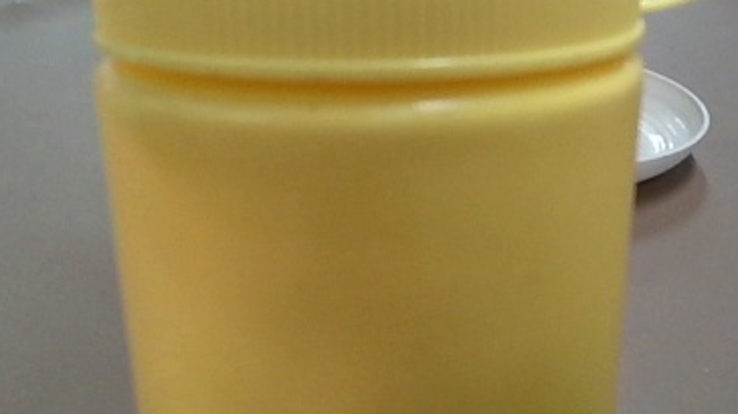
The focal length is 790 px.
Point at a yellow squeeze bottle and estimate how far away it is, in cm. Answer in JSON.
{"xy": [371, 75], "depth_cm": 6.9}
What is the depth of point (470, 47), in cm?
7.1
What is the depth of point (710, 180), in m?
0.42
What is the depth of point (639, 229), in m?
0.37
